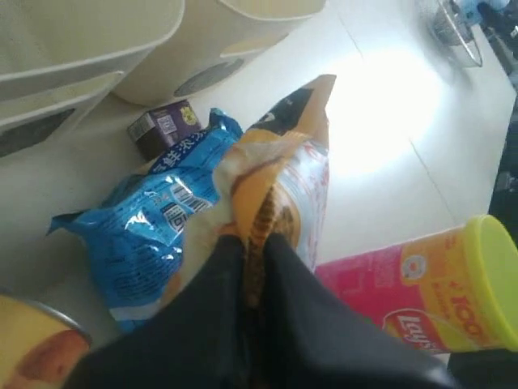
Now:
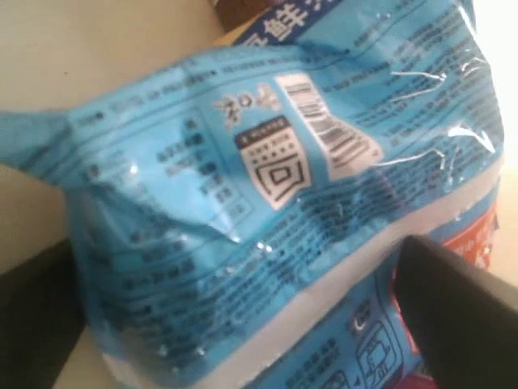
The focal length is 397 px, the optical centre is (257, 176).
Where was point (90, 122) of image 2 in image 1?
[117, 213]
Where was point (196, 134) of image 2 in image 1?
[147, 211]
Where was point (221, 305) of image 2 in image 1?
[164, 269]
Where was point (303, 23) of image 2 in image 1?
[179, 159]
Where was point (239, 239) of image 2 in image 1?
[168, 245]
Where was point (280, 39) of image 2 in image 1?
[171, 166]
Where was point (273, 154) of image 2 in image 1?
[174, 213]
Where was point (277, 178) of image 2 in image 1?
[177, 223]
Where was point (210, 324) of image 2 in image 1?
[162, 276]
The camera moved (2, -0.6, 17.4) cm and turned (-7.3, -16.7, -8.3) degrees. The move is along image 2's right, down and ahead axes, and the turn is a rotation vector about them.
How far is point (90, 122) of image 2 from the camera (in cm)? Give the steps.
In image 1: (117, 213)
Lens distortion: small
With the camera's turn undone = (117, 213) rotated by (7.3, 16.7, 8.3) degrees = (238, 150)
Shift in x = 238 - 90 = 148 px
Pixels from centre = 238 - 257 = -19 px
Depth = (focal length * move right - pixels from centre * move ahead) / shift = (397 * 2 - (-19) * 17.4) / 148 = (794 - (-330.6)) / 148 = 1124.6 / 148 = 7.6 cm
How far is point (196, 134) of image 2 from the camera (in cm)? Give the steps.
In image 1: (147, 211)
Lens distortion: small
With the camera's turn undone = (147, 211) rotated by (7.3, 16.7, 8.3) degrees = (265, 152)
Shift in x = 265 - 196 = 69 px
Pixels from centre = 265 - 257 = 8 px
Depth = (focal length * move right - pixels from centre * move ahead) / shift = (397 * 2 - 8 * 17.4) / 69 = (794 - 139.2) / 69 = 654.8 / 69 = 9.5 cm
